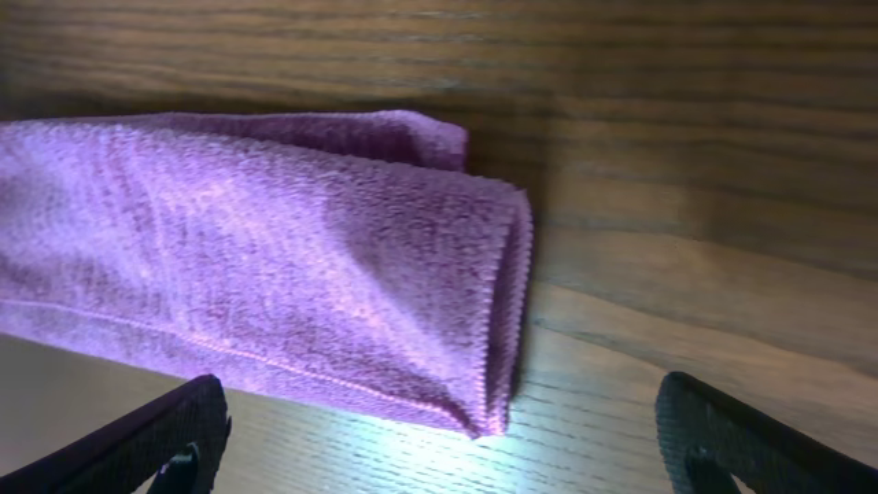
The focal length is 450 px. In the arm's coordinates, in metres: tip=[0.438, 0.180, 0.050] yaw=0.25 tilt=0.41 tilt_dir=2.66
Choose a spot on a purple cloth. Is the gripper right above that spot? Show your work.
Purple cloth: pixel (279, 251)
Spot straight below the gripper: (467, 355)
Offset right in the picture ≈ -0.067 m
Offset up in the picture ≈ 0.023 m
Picture right, in the arm's axes = (cos(yaw), sin(yaw)) = (cos(0.25), sin(0.25)) = (0.969, 0.247)
Picture up, in the arm's axes = (-sin(yaw), cos(yaw)) = (-0.247, 0.969)
Move = offset right × picture right + offset up × picture up = -0.067 × (0.969, 0.247) + 0.023 × (-0.247, 0.969) = (-0.071, 0.006) m
Goal = tip + move = (0.438, 0.180) + (-0.071, 0.006) = (0.367, 0.186) m
Length of the move = √((-0.071)² + 0.006²) = 0.071 m
Lined up (within 0.02 m)? 0.071 ≥ 0.02, so no
